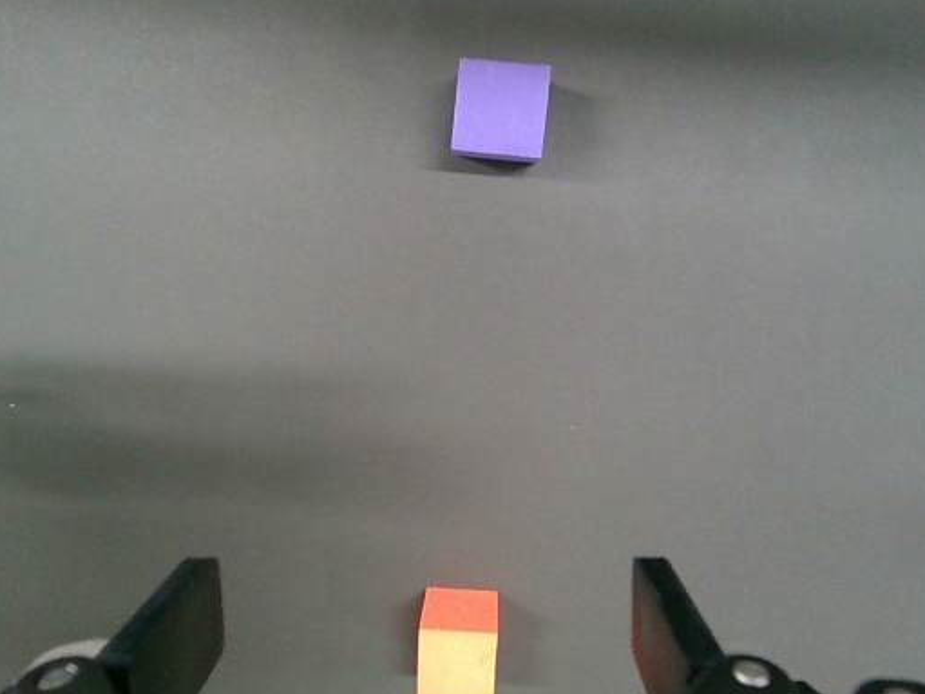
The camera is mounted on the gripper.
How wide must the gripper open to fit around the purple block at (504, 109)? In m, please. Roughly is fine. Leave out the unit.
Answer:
0.06
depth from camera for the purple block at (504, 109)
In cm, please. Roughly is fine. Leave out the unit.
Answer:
46
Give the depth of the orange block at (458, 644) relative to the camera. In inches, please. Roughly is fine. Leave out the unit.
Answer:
21
